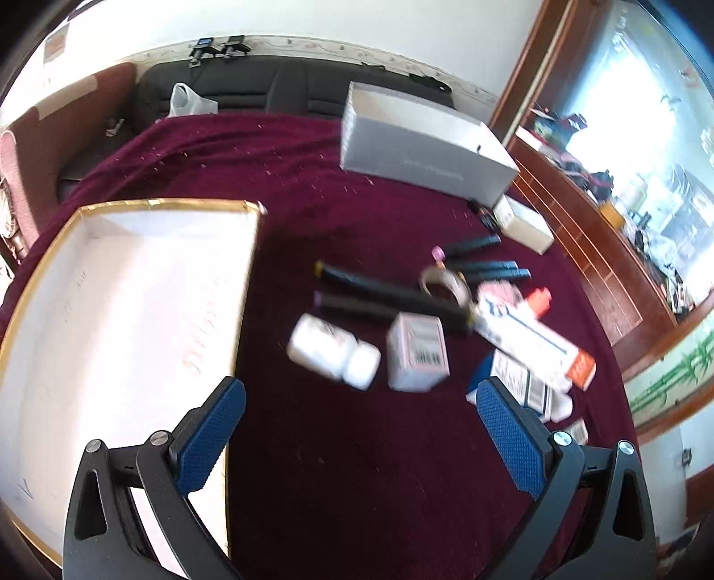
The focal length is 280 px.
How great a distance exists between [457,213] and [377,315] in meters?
0.267

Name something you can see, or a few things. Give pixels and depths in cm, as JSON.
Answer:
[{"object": "barcode", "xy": [417, 353], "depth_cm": 18.3}, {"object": "dark red cloth", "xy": [357, 491], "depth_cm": 14.7}, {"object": "gray box", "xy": [424, 152], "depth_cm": 34.7}, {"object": "white pill bottle", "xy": [333, 357], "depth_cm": 17.4}]

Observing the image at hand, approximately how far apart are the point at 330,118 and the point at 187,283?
1267 millimetres

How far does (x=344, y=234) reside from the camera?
0.954 ft

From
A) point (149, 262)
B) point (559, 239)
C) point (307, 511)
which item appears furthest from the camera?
point (559, 239)

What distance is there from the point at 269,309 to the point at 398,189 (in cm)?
28.1

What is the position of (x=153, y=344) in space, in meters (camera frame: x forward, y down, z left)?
(0.161, 0.032, 0.153)

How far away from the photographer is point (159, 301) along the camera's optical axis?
0.597 feet

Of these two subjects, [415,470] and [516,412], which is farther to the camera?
[415,470]

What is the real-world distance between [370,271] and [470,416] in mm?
165

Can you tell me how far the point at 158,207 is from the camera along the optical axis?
204 millimetres

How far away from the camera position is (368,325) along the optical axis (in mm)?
229

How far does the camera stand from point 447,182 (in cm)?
39.7

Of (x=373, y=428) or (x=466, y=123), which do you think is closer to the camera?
(x=373, y=428)

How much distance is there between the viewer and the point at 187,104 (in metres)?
0.739

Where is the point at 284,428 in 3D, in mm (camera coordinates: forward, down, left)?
(162, 83, 48)

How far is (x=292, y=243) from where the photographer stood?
26.3 centimetres

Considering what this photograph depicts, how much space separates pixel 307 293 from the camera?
232 mm
